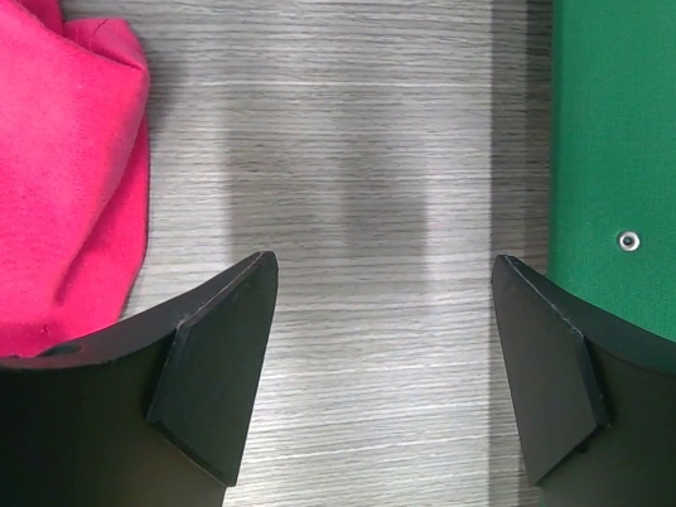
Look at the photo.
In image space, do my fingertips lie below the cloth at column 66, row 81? Yes.
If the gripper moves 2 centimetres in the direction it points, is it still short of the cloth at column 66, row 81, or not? Yes.
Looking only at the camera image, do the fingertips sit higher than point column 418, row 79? No.
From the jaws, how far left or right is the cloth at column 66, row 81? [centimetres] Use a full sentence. The TCP must translate sideways to align with the cloth at column 66, row 81, by 9.1 centimetres to the left.
